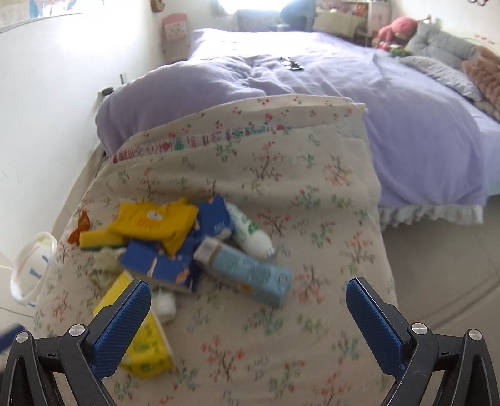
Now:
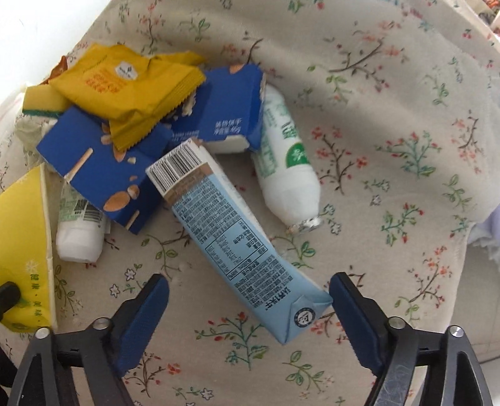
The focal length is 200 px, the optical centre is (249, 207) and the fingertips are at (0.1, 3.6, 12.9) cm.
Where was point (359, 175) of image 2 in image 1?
[289, 224]
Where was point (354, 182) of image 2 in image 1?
[287, 228]
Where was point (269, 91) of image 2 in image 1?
[228, 205]
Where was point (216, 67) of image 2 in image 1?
[200, 203]
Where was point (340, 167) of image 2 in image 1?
[277, 225]
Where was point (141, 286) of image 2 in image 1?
[205, 319]
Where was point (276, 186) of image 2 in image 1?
[249, 244]
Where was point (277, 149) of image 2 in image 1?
[242, 229]
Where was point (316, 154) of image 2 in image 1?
[263, 225]
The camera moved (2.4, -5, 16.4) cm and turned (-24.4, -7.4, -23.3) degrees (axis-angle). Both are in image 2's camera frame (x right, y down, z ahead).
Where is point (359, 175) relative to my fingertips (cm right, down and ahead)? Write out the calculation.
Same point in image 1: (289, 224)
Lens distortion: too large to triangulate
Depth ≈ 15.1 cm
Right of the camera ≈ 9.4 cm
Down from the camera ≈ -2.7 cm
Offset = (right, down, depth) - fingertips = (9.4, -2.7, 15.1) - (0.1, 3.6, 12.9) = (9.3, -6.3, 2.2) cm
Between the fingers? no
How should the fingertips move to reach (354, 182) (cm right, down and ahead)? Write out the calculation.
Same point in image 1: (287, 228)
Lens distortion: too large to triangulate
Depth ≈ 15.4 cm
Right of the camera ≈ 9.0 cm
Down from the camera ≈ -2.2 cm
Offset = (right, down, depth) - fingertips = (9.0, -2.2, 15.4) - (0.1, 3.6, 12.9) = (8.9, -5.8, 2.5) cm
Between the fingers? no
